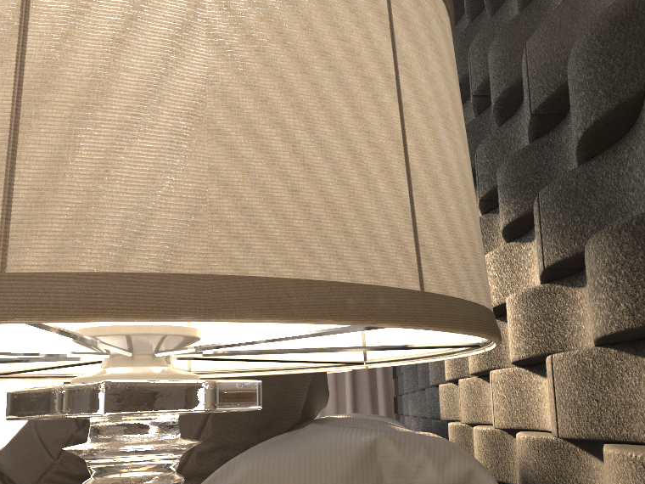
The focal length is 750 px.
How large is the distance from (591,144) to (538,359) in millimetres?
362

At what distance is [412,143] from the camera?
367mm

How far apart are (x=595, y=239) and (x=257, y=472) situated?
2.25 feet

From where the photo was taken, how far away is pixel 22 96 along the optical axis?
0.29 m

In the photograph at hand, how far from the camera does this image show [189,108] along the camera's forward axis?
0.30m

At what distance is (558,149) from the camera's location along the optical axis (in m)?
0.95

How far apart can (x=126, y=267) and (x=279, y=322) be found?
60mm

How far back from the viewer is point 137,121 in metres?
0.30

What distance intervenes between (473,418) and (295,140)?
4.37 feet

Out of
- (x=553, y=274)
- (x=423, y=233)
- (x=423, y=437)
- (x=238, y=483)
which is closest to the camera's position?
(x=423, y=233)

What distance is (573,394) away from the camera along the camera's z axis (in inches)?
31.5

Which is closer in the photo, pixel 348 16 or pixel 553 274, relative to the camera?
pixel 348 16

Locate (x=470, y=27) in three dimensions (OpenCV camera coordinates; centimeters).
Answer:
(30, -43, 149)

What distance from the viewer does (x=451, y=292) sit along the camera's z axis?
362mm

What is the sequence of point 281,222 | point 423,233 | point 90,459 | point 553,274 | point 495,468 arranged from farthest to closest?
1. point 495,468
2. point 553,274
3. point 90,459
4. point 423,233
5. point 281,222

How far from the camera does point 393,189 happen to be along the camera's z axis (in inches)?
13.6

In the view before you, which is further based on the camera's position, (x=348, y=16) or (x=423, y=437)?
(x=423, y=437)

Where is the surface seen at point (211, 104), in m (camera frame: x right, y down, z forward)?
(-0.04, -0.06, 0.31)

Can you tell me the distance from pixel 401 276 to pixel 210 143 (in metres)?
0.10

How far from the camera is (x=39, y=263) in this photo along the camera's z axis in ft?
0.90

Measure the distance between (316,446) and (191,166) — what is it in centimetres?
97

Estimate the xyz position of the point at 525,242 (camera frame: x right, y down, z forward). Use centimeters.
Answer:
(31, 0, 112)

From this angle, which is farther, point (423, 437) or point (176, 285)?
point (423, 437)
